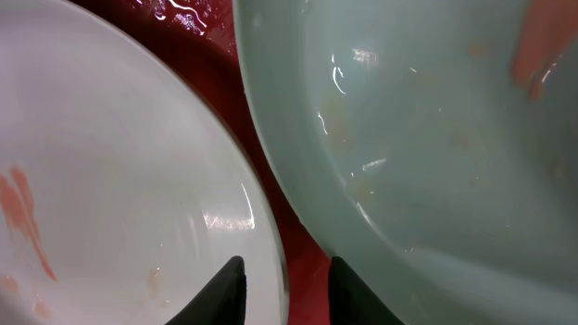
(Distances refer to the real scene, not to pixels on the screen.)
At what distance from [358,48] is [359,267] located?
67mm

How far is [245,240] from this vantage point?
105 mm

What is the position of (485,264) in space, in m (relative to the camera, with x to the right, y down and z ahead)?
(0.058, 0.030, 0.089)

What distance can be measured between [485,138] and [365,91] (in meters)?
0.035

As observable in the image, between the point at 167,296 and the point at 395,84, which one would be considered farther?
the point at 167,296

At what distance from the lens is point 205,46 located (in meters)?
0.090

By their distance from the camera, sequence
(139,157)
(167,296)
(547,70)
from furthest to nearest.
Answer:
(167,296)
(139,157)
(547,70)

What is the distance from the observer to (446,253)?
91mm

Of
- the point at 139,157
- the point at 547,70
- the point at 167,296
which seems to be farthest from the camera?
the point at 167,296

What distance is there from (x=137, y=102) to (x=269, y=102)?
0.042m

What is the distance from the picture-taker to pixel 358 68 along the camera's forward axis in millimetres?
80

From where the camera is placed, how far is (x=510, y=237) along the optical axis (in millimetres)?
85

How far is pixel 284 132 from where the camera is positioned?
9.1cm

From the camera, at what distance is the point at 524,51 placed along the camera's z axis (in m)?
0.076

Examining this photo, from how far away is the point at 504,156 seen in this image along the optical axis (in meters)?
0.082

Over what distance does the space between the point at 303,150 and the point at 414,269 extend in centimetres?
5.2

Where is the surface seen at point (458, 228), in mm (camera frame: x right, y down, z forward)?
(49, 19, 88)

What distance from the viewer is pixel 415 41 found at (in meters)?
0.078

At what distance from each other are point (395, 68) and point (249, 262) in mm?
79

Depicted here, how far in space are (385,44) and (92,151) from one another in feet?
0.334

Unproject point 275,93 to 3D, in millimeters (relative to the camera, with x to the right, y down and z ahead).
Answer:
(-4, -20, 88)

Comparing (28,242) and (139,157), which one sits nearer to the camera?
(139,157)

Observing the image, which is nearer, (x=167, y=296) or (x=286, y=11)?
(x=286, y=11)
